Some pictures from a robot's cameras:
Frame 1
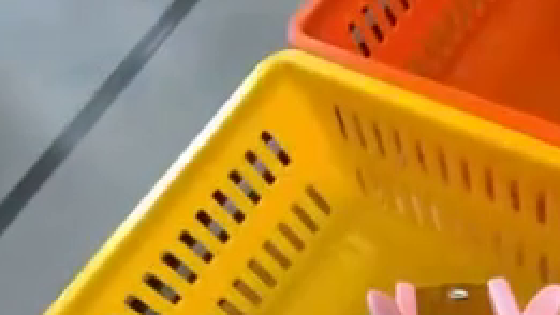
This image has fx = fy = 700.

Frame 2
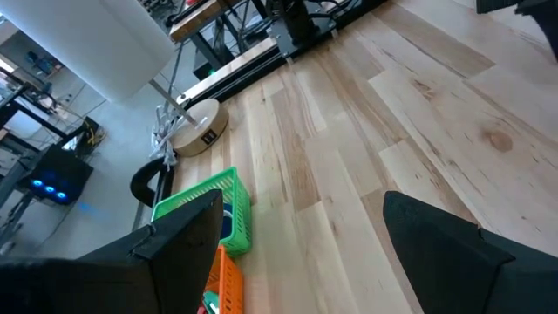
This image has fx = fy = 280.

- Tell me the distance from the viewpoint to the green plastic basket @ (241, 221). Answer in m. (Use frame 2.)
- 0.36m
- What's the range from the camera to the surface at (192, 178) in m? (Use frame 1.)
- 0.19m
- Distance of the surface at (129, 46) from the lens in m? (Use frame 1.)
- 1.76m
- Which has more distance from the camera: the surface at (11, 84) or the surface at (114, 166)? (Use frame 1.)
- The surface at (11, 84)
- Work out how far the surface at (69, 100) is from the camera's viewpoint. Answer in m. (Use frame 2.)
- 4.37m
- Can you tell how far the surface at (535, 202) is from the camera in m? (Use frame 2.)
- 0.24m
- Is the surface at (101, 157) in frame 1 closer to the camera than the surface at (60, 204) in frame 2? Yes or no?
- Yes
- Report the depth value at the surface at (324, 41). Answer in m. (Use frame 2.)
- 0.61m
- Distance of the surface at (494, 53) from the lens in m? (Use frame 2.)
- 0.36m
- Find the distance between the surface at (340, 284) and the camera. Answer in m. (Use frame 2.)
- 0.29m
